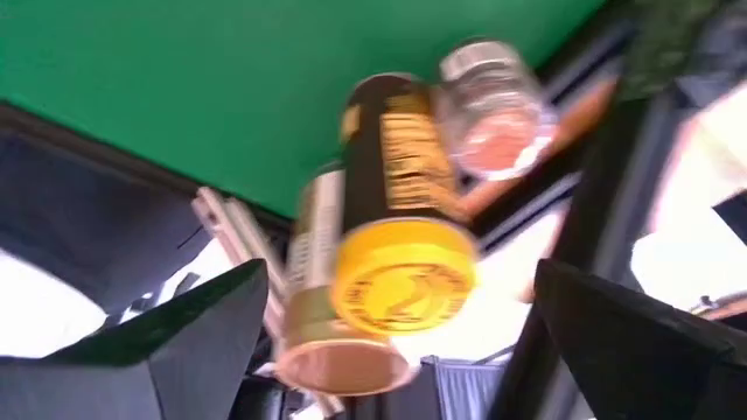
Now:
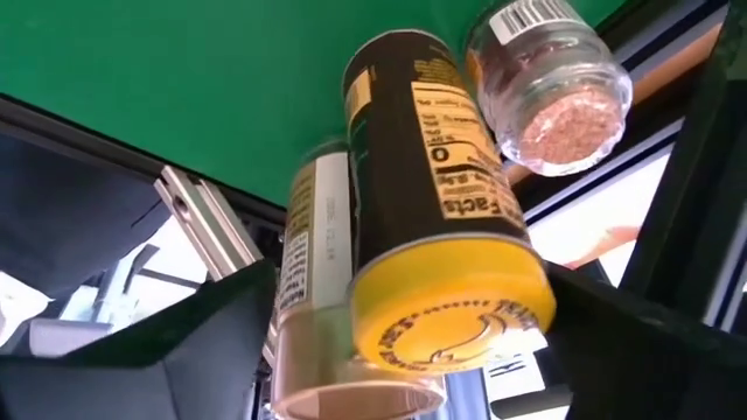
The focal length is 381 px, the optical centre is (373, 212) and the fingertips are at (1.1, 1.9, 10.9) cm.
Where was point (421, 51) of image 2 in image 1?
[395, 90]
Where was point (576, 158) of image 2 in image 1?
[504, 165]
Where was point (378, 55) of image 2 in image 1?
[364, 95]
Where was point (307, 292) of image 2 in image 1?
[306, 276]
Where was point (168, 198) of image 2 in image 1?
[201, 214]
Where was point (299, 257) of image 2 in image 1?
[301, 252]
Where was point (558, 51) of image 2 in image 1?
[488, 84]
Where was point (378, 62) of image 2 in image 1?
[364, 100]
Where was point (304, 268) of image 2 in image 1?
[304, 260]
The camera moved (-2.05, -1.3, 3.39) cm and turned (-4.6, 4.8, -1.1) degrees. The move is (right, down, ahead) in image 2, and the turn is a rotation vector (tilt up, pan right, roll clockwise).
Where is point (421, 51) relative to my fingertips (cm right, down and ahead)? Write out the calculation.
Match in image 1: (395, 90)
Lens distortion: small
Without the rotation = (395, 90) rotated by (4.6, -4.8, 1.1) degrees = (366, 56)
Shift in x = 366 − 421 = -55 px
Pixels from centre = 366 − 373 = -7 px
Depth = (focal length × move right − pixels from centre × move ahead) ÷ shift = (381 × (-2.05) − (-7) × 3.39) ÷ (-55) = (-781.05 − (-23.73)) ÷ (-55) = -757.32 ÷ (-55) = 13.8 cm
Right of the camera = (x − centre x) × depth ÷ focal length = (421 − 373) × 13.8 ÷ 381 = 1.7 cm
Down from the camera = (y − centre y) × depth ÷ focal length = (51 − 212) × 13.8 ÷ 381 = -5.8 cm
From the fingertips = (right, down, depth) − fingertips = (1.7, -5.8, 13.8) − (1.1, 1.9, 10.9) = (0.6, -7.7, 2.9) cm
Would the fingertips close on that exact spot? no
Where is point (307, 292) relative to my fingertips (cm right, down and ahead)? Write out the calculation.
Match in image 1: (306, 276)
Lens distortion: small
Without the rotation = (306, 276) rotated by (4.6, -4.8, 1.1) degrees = (272, 244)
Shift in y = 244 − 292 = -48 px
Pixels from centre = 244 − 212 = 32 px
Depth = (focal length × move down − pixels from centre × move ahead) ÷ shift = (381 × (-1.3) − 32 × 3.39) ÷ (-48) = (-495.3 − 108.48) ÷ (-48) = -603.78 ÷ (-48) = 12.6 cm
Right of the camera = (x − centre x) × depth ÷ focal length = (307 − 373) × 12.6 ÷ 381 = -2.2 cm
Down from the camera = (y − centre y) × depth ÷ focal length = (292 − 212) × 12.6 ÷ 381 = 2.6 cm
From the fingertips = (right, down, depth) − fingertips = (-2.2, 2.6, 12.6) − (1.1, 1.9, 10.9) = (-3.3, 0.7, 1.7) cm
Would the fingertips close on that exact spot? maybe
